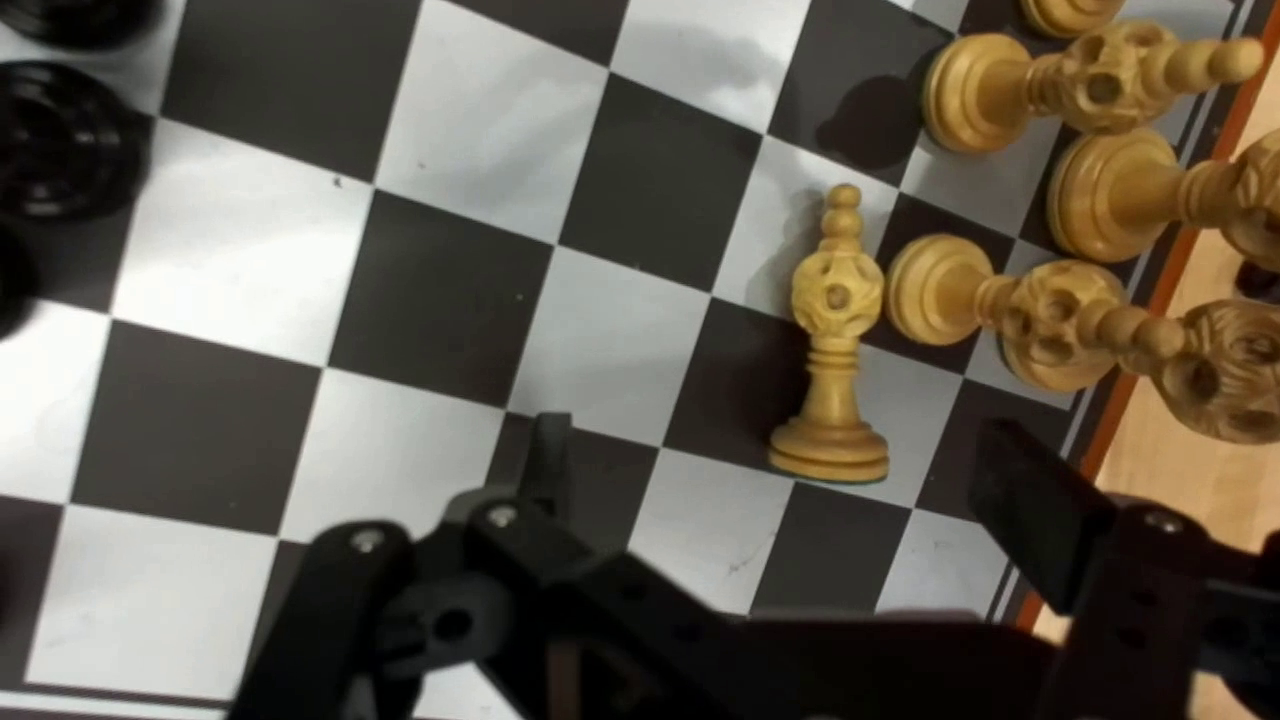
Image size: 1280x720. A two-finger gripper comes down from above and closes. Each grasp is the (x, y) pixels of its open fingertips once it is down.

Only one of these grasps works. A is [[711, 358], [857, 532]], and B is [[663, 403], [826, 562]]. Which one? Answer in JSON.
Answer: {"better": "A", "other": "slips"}

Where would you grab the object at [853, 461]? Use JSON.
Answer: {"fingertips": [[725, 214], [896, 487]]}

